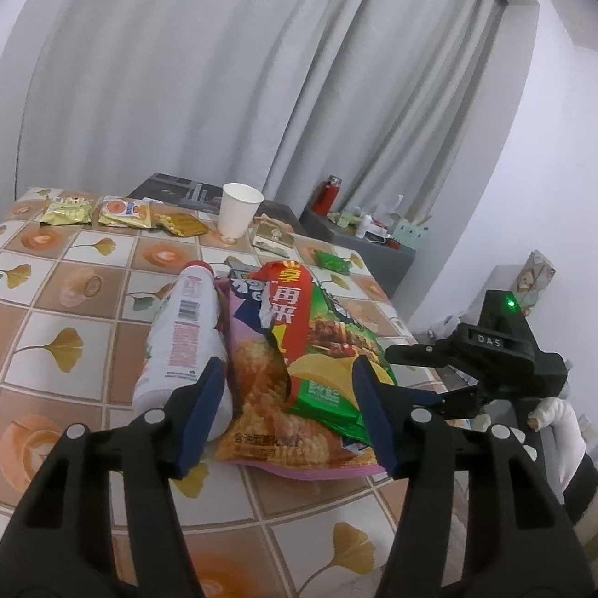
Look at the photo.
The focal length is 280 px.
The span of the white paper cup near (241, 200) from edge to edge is 6.1 centimetres.
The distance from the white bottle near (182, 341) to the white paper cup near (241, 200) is 32.9 centimetres.
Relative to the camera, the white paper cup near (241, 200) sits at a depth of 44.5 centimetres.
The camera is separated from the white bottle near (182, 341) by 17.3 centimetres.
